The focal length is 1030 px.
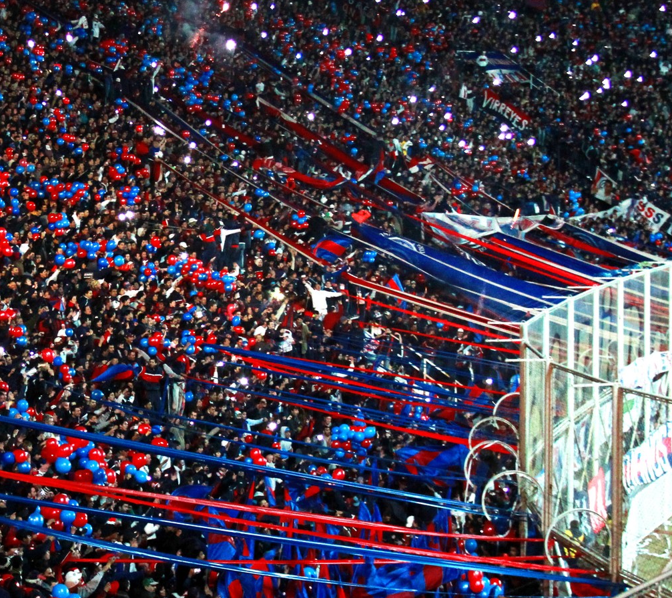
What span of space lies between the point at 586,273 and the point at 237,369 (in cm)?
854

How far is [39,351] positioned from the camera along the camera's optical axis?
455 inches

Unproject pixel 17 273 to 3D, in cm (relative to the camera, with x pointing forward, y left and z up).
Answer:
(1278, 390, 33)

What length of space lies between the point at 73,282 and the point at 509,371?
5729 mm

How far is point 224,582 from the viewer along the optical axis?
786cm

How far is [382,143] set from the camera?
929 inches

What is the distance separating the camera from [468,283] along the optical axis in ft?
55.5

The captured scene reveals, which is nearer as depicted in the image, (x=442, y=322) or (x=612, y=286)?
(x=612, y=286)

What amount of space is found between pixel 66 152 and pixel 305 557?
10439 mm

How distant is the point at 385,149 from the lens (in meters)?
23.6

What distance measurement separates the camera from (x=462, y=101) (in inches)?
1106

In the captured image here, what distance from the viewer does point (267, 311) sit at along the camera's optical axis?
14.5m

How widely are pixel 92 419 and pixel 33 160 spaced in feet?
22.7

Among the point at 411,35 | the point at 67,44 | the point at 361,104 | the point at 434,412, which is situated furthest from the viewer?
the point at 411,35

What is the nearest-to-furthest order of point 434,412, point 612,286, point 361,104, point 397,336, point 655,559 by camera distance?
point 655,559 → point 612,286 → point 434,412 → point 397,336 → point 361,104

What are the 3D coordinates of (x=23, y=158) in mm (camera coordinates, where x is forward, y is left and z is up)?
(15723, 4745, 2143)

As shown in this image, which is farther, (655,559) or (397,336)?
(397,336)

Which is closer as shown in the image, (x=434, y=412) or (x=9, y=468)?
(x=9, y=468)

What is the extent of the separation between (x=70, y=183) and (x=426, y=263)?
6035mm

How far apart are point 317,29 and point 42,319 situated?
18222mm

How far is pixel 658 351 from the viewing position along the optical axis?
1049 centimetres

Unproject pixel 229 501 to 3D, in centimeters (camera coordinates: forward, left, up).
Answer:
(921, 93, -178)

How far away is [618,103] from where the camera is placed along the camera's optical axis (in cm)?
2918
